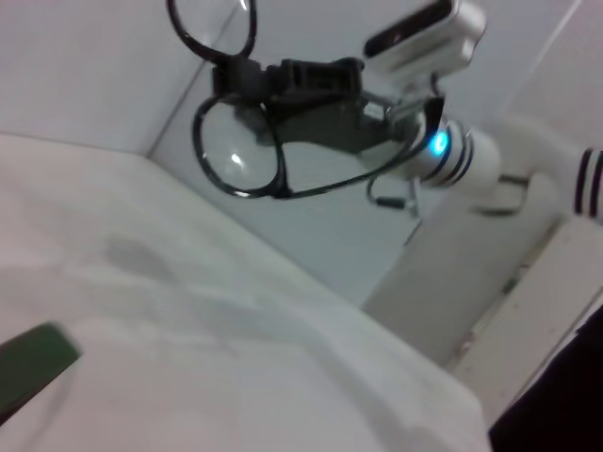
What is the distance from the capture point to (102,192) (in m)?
0.605

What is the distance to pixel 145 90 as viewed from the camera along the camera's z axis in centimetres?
75.1

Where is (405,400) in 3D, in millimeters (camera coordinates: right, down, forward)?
(113, 176, 591)

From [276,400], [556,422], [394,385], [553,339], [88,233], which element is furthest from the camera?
[553,339]

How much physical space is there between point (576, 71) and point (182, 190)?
1343 mm

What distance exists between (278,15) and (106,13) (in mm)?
283

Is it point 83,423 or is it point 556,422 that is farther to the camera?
point 556,422

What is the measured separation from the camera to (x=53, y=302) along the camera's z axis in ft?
1.203

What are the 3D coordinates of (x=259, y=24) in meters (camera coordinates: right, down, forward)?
(-0.050, -0.290, 0.820)

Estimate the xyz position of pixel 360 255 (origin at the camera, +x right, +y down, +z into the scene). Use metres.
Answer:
(0.091, 0.038, 0.799)

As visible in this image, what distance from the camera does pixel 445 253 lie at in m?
1.721

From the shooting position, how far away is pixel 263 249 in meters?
0.790

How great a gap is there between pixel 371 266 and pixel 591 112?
1206 mm

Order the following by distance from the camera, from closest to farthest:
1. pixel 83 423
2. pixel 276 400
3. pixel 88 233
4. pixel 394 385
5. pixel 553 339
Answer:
pixel 83 423 → pixel 276 400 → pixel 88 233 → pixel 394 385 → pixel 553 339

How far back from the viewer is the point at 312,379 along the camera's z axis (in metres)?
0.496

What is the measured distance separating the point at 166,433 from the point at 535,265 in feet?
5.340

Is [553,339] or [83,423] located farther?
[553,339]

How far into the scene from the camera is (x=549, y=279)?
1.690m

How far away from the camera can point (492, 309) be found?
1767 millimetres

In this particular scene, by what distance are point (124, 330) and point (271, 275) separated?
12.78 inches

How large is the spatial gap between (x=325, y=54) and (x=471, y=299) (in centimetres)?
115.7

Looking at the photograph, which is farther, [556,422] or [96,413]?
[556,422]

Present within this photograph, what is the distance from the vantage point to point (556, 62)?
166.3 centimetres
